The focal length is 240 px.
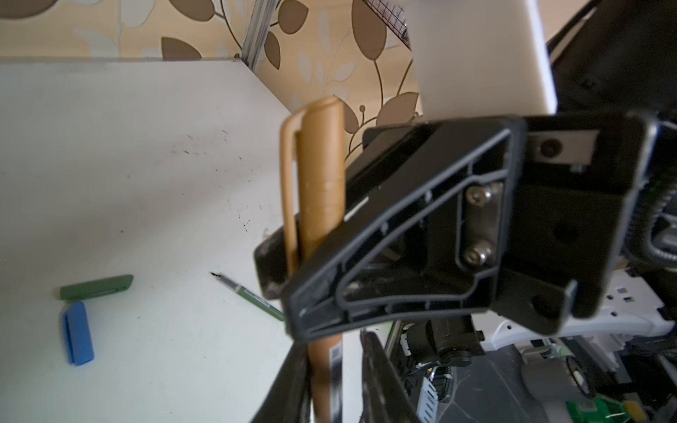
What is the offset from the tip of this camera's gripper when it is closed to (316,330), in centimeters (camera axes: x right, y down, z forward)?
(-0.5, -2.2, -3.3)

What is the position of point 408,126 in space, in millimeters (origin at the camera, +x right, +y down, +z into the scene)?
(30, -34, 102)

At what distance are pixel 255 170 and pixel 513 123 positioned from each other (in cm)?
47.4

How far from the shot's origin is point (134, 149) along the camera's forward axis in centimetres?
37.3

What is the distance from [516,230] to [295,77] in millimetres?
740

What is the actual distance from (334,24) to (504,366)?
899 millimetres

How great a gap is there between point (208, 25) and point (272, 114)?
9.12 inches

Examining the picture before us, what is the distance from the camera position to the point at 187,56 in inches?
22.43

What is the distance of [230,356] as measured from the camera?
30.2 cm

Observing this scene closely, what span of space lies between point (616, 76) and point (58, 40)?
2.226 feet

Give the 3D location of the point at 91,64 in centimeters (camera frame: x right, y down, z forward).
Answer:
(-43.0, -23.9, 41.1)

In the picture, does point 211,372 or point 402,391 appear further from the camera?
point 211,372

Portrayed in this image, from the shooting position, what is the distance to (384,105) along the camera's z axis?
0.609 metres

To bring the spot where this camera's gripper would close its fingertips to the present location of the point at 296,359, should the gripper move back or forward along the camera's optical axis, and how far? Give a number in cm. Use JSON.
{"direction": "back", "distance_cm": 1.8}

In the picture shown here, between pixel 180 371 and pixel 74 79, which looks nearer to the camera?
pixel 180 371

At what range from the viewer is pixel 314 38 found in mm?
622

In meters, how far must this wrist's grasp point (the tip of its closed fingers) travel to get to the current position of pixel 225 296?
0.295

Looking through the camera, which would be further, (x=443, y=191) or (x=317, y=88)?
(x=317, y=88)

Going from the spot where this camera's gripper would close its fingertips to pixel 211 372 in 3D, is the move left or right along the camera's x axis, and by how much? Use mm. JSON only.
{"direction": "left", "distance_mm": 152}

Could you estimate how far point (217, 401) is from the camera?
0.273 metres

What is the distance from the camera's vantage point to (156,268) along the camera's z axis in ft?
1.009

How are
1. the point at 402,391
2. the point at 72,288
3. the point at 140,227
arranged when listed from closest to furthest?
the point at 402,391 < the point at 72,288 < the point at 140,227

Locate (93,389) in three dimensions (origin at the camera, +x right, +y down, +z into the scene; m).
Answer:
(-0.239, 0.163, 0.230)

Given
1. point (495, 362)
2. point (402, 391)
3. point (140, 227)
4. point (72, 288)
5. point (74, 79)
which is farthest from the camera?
point (495, 362)

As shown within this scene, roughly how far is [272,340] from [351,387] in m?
0.142

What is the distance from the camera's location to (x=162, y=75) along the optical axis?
48.3cm

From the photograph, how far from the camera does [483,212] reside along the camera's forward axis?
0.079m
